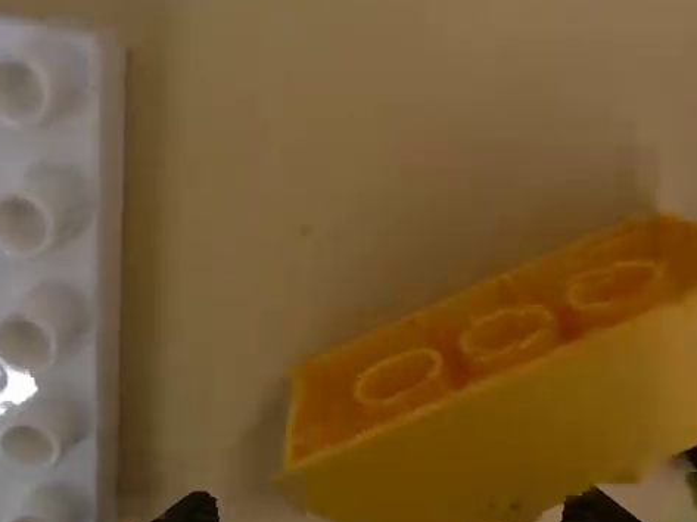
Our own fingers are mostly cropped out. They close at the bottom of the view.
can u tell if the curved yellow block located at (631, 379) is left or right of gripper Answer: right
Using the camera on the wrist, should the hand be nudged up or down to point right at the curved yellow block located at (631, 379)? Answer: up
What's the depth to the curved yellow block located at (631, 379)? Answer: 0.07 m
